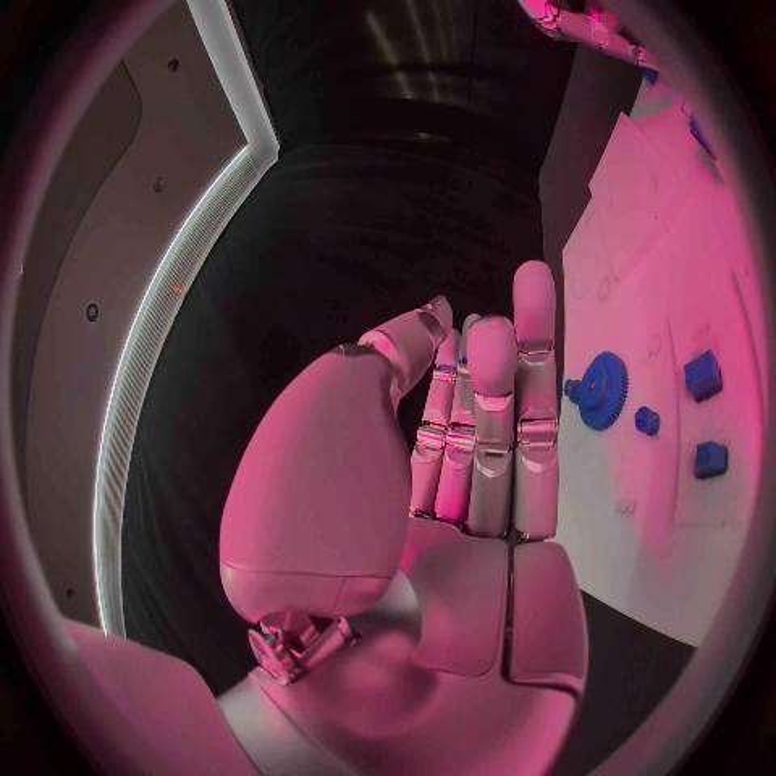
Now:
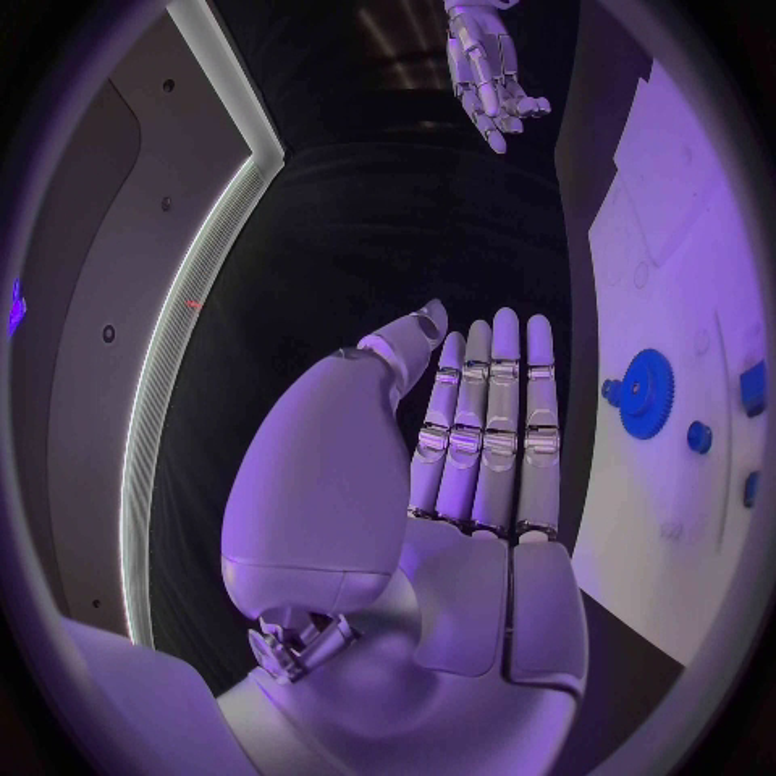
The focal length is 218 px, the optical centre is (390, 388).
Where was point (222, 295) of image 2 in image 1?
[208, 283]
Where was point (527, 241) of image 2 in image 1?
[509, 256]
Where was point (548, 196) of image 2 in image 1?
[532, 215]
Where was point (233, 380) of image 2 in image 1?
[216, 370]
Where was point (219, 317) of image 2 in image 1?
[204, 306]
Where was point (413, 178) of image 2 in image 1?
[404, 187]
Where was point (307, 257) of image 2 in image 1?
[297, 254]
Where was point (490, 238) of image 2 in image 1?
[474, 251]
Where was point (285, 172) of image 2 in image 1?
[278, 166]
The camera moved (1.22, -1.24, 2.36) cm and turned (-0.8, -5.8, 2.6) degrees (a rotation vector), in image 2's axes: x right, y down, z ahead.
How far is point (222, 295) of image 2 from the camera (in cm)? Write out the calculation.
Match in image 1: (208, 283)
Lens distortion: too large to triangulate
Depth by eye ~ 86.9 cm
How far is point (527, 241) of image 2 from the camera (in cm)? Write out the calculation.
Match in image 1: (509, 256)
Lens distortion: too large to triangulate
Depth by eye ~ 50.4 cm
